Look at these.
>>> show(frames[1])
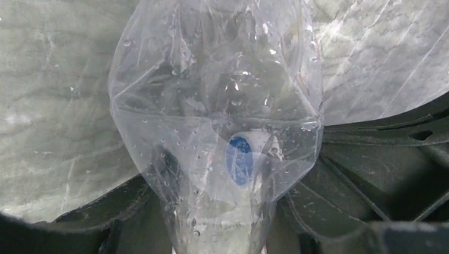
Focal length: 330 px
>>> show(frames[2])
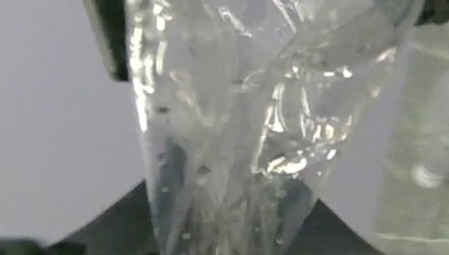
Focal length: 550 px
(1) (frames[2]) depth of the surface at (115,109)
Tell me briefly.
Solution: Looks like 61.8 centimeters.
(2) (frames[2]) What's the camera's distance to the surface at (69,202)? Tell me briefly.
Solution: 62.4 centimeters, roughly.
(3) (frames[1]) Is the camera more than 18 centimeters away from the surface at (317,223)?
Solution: nope
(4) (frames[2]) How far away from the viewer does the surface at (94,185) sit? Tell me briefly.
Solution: Maybe 62.7 centimeters.
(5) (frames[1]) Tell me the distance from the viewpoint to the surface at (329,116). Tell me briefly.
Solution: The depth is 20.8 centimeters.
